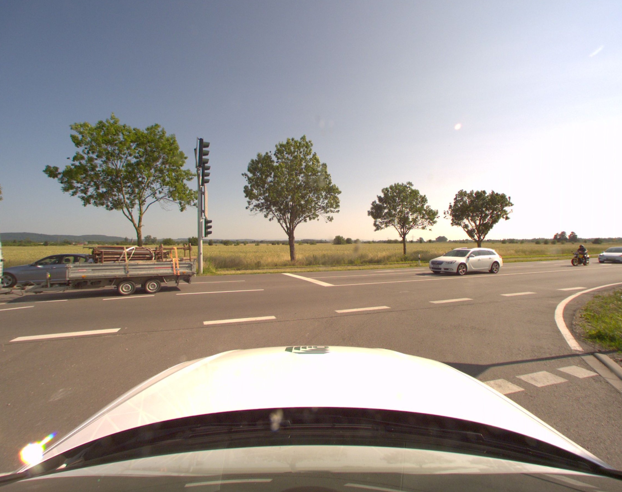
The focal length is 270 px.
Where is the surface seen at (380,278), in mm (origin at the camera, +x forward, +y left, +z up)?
(13321, -3419, -1599)

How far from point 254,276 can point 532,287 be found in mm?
12584

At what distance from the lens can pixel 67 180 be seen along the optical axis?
61.4 ft

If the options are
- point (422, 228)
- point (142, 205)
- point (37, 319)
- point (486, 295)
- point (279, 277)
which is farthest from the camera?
point (422, 228)

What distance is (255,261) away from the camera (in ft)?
90.5

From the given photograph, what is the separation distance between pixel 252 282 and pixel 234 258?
16.7 metres

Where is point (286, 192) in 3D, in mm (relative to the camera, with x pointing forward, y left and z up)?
(25020, 2316, 5003)

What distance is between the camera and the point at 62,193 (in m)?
20.0

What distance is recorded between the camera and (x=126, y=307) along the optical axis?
6.77 metres

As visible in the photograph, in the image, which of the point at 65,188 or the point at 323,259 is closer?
the point at 65,188

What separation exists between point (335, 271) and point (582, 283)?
12028 millimetres

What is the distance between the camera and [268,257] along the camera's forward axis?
32332 mm

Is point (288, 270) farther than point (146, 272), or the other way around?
point (288, 270)

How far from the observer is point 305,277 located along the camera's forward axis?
47.8 feet

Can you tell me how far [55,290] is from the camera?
8.27 meters

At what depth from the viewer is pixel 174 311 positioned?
6.50 meters

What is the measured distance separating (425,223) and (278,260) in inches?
714

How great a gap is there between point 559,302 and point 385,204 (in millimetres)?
28156

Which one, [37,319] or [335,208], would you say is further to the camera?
[335,208]

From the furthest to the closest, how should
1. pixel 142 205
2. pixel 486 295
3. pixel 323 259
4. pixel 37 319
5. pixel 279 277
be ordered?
pixel 323 259 > pixel 142 205 > pixel 279 277 > pixel 486 295 > pixel 37 319

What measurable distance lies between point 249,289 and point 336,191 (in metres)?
20.3

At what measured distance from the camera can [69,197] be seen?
20.1 meters

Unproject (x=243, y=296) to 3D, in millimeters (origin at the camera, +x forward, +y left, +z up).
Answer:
(8570, 2210, -1587)
